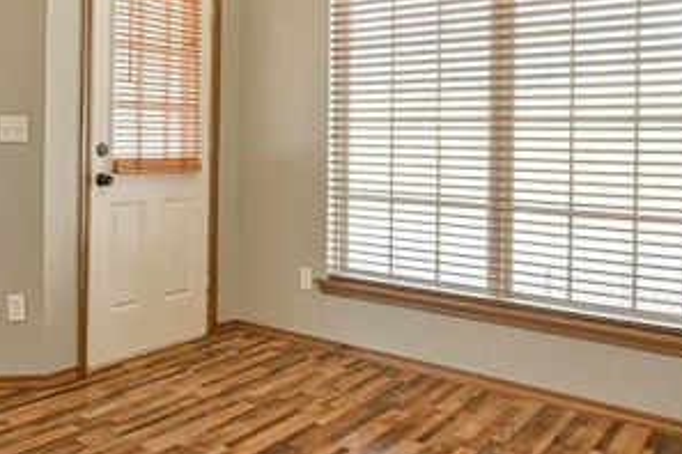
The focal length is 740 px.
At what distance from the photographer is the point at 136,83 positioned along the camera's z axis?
3.81 meters

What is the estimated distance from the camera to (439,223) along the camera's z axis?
383cm

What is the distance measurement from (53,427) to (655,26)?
2.98 metres

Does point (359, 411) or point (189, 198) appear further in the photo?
point (189, 198)

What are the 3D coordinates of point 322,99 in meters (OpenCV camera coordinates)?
(-0.11, -0.72, 4.12)

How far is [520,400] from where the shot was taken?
3613 mm

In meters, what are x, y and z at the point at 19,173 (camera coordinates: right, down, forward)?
(-1.52, -0.25, 3.36)

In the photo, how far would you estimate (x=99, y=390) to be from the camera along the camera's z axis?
3.49 meters

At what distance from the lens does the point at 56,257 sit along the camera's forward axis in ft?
11.4

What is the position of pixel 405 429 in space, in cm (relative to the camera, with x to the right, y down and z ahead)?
(25, 82, 321)

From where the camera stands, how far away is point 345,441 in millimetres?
3061

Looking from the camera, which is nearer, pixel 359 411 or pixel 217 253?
pixel 359 411

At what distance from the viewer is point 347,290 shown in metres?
4.13

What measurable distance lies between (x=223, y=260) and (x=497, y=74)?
6.48ft

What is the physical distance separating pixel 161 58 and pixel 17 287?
142 centimetres

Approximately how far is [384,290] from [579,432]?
3.81ft

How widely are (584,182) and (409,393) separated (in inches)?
49.7

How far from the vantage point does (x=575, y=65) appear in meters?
3.34

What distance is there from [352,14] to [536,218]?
4.78ft

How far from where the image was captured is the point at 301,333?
436cm
